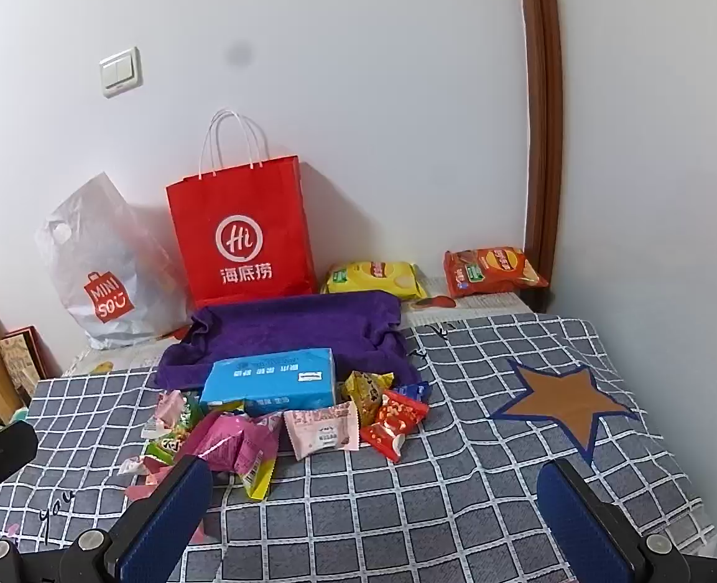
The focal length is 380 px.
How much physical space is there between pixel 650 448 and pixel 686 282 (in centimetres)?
22.3

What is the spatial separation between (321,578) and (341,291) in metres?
0.492

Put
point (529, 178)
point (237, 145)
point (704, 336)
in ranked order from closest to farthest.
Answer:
1. point (704, 336)
2. point (237, 145)
3. point (529, 178)

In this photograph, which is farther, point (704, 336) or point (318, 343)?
point (318, 343)

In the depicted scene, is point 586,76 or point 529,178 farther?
point 529,178

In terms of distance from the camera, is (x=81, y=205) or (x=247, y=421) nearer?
(x=247, y=421)

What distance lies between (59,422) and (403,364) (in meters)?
0.538

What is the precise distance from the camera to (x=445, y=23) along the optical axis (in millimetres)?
580

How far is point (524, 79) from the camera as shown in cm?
63.3

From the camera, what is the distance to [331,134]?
67.0 cm

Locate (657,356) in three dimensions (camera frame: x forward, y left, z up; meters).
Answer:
(0.429, -0.436, -0.078)

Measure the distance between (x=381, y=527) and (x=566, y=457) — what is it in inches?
8.04

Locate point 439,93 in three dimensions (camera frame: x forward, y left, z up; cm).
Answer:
(64.7, -14.6, 38.0)

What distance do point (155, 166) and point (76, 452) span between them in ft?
1.734

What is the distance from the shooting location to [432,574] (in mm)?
240

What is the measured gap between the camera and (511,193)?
740 millimetres

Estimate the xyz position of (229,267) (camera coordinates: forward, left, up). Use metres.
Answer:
(0.655, 0.229, 0.046)

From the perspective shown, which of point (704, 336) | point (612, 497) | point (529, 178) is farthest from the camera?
point (529, 178)

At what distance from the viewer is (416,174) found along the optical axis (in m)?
0.715

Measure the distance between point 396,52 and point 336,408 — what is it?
612 millimetres

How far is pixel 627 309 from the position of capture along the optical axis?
0.504 metres

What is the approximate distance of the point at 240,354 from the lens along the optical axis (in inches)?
22.51

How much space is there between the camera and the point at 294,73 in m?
0.609
